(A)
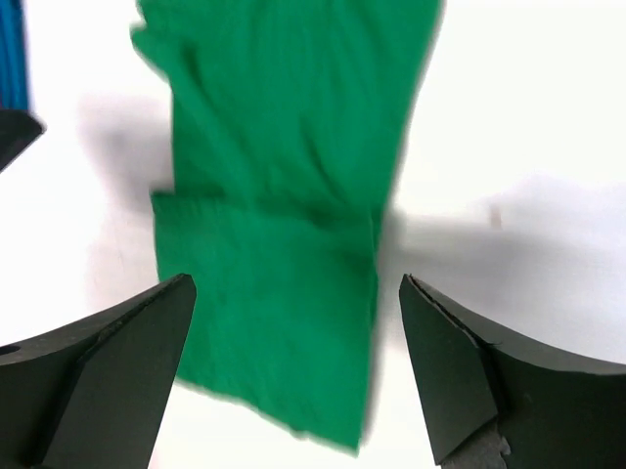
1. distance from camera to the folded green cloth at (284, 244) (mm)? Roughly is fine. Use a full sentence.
The folded green cloth at (284, 244) has a depth from the camera of 278 millimeters.
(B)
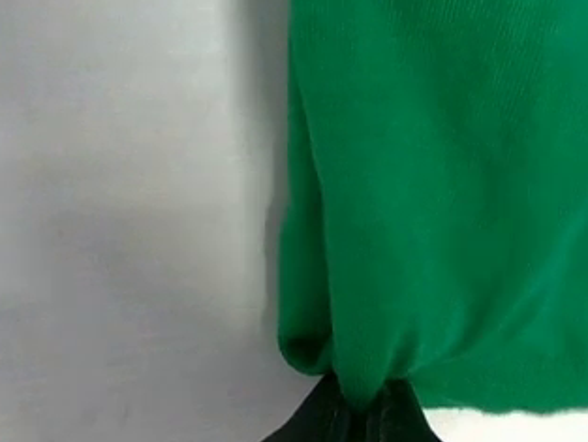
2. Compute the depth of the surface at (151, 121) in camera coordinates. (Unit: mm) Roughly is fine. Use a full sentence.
Looking through the camera, the surface at (151, 121) is about 120 millimeters away.
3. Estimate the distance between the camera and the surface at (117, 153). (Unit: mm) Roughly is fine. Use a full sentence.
The camera is separated from the surface at (117, 153) by 120 millimeters.
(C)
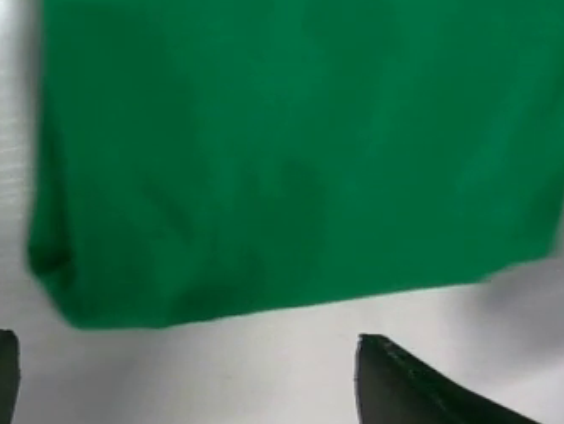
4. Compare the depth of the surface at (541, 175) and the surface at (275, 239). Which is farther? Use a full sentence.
When the surface at (541, 175) and the surface at (275, 239) are compared by camera distance, the farther is the surface at (541, 175).
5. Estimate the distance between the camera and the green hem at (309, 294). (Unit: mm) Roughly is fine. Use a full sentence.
The depth at the green hem at (309, 294) is 224 millimeters.
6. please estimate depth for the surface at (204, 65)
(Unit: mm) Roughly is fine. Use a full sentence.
The distance between the camera and the surface at (204, 65) comes out to 184 millimeters.
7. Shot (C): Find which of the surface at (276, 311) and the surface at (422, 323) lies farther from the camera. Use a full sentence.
Between the surface at (276, 311) and the surface at (422, 323), the object deeper in the scene is the surface at (422, 323).
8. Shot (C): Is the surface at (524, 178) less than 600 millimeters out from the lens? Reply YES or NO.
YES
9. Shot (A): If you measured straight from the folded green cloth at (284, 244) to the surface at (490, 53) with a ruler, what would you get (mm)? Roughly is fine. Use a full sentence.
The vector from the folded green cloth at (284, 244) to the surface at (490, 53) has a length of 171 millimeters.
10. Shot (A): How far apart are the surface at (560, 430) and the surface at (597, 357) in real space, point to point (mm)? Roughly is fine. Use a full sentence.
Going straight from the surface at (560, 430) to the surface at (597, 357) covers 194 millimeters.
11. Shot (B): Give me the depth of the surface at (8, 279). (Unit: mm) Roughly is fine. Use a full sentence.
The estimated depth of the surface at (8, 279) from the camera is 123 millimeters.
